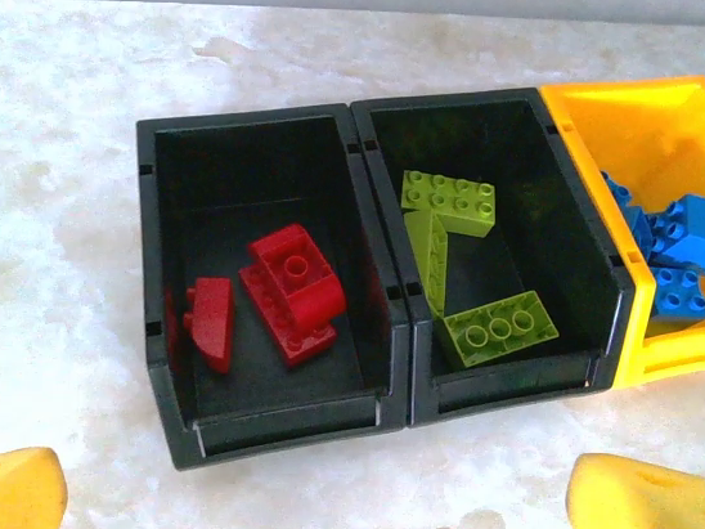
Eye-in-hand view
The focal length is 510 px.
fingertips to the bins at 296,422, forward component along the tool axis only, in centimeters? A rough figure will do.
Around 13 cm
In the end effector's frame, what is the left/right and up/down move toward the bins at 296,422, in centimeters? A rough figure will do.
1 cm to the left and 10 cm down
